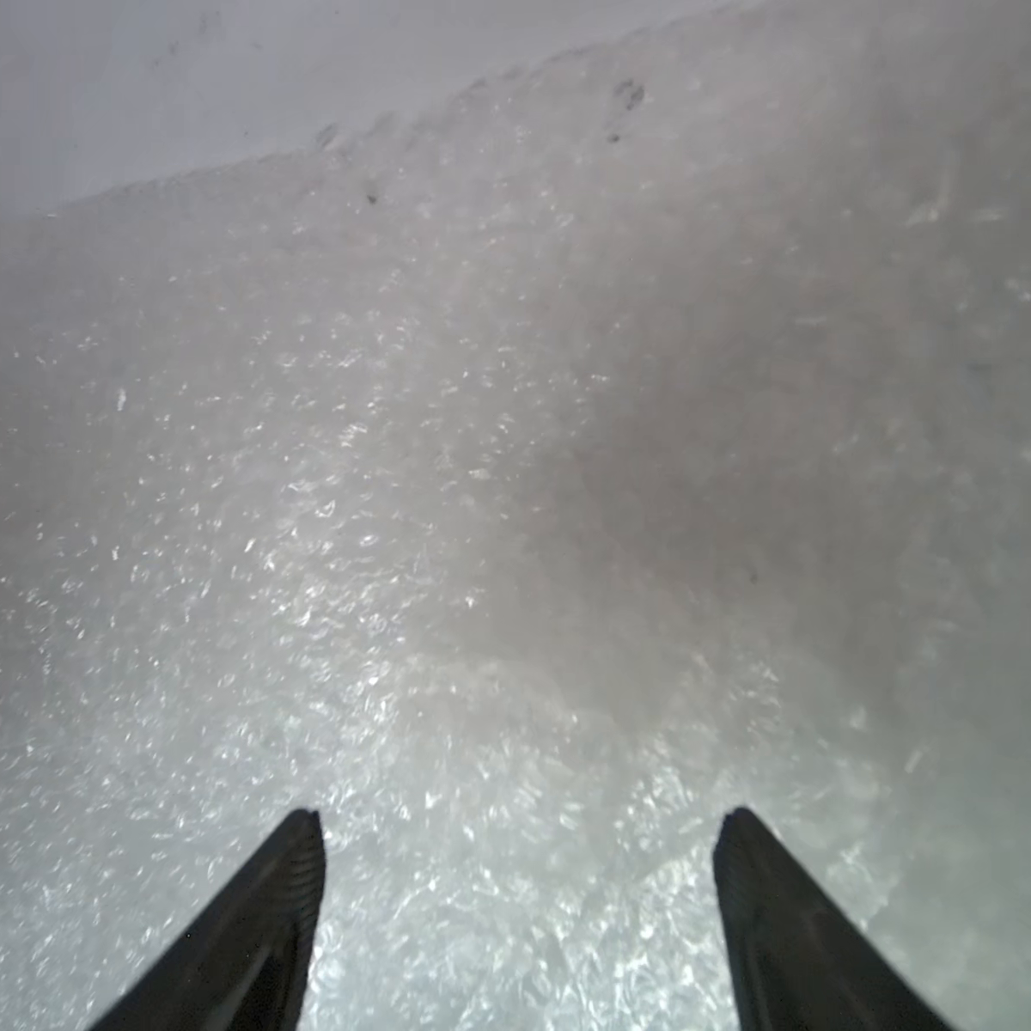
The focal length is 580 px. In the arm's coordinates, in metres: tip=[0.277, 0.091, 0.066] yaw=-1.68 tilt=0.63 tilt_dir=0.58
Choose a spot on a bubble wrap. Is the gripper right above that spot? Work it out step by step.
Bubble wrap: at (589, 460)
Going straight down, the gripper lands at: (611, 732)
Error right in the picture ≈ -0.005 m
Error up in the picture ≈ 0.063 m
Picture right, in the arm's axes = (cos(yaw), sin(yaw)) = (cos(-1.68), sin(-1.68)) = (-0.109, -0.994)
Picture up, in the arm's axes = (-sin(yaw), cos(yaw)) = (0.994, -0.109)
Move = error right × picture right + error up × picture up = -0.005 × (-0.109, -0.994) + 0.063 × (0.994, -0.109) = (0.063, -0.002) m
Goal = tip + move = (0.277, 0.091) + (0.063, -0.002) = (0.340, 0.089) m
Length of the move = √(0.063² + (-0.002)²) = 0.063 m
Lined up (within 0.02 m)? 0.063 ≥ 0.02, so no
